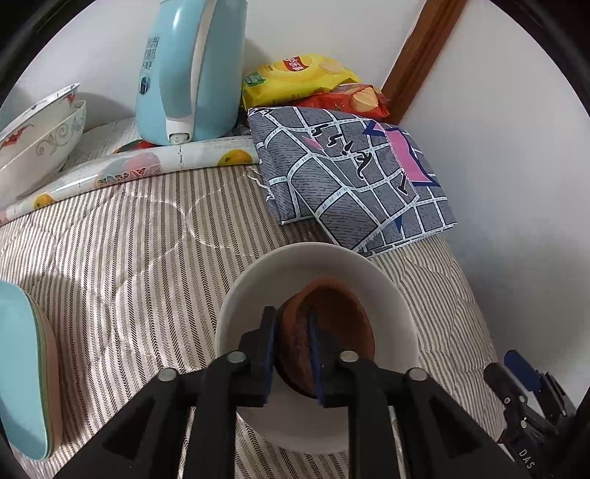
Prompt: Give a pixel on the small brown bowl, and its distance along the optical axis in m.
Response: (339, 320), 0.13 m

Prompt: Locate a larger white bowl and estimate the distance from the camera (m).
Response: (390, 290), 0.14 m

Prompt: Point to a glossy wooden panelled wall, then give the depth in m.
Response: Not in frame

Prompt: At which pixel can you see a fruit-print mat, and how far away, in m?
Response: (110, 172), 0.17 m

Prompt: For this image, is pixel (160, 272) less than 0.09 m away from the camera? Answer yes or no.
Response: No

